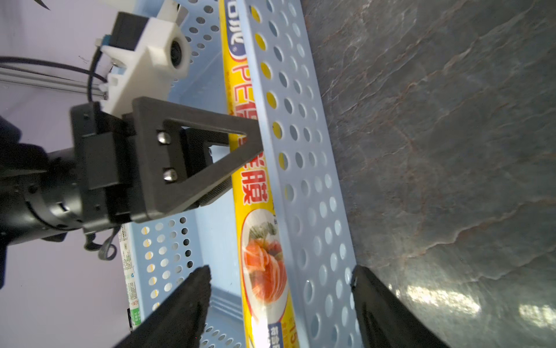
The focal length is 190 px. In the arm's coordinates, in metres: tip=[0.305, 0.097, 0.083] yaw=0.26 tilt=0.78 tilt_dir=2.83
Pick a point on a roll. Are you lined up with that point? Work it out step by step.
Roll: pixel (261, 241)
Where the gripper would land, going straight down: (339, 234)
Offset right in the image ≈ -0.019 m
Offset up in the image ≈ 0.011 m, ignoring height (the point only appears below the landing spot because of the viewpoint)
Image right, in the arm's axes = (cos(yaw), sin(yaw)) = (cos(0.26), sin(0.26)) = (0.966, 0.257)
Image up, in the arm's axes = (-sin(yaw), cos(yaw)) = (-0.257, 0.966)
Move = offset right × image right + offset up × image up = -0.019 × (0.966, 0.257) + 0.011 × (-0.257, 0.966) = (-0.021, 0.006) m
Goal = tip + move = (0.305, 0.097) + (-0.021, 0.006) = (0.284, 0.103) m
Length of the move = √((-0.021)² + 0.006²) = 0.022 m
Lined up (within 0.02 m)? 0.022 ≥ 0.02, so no
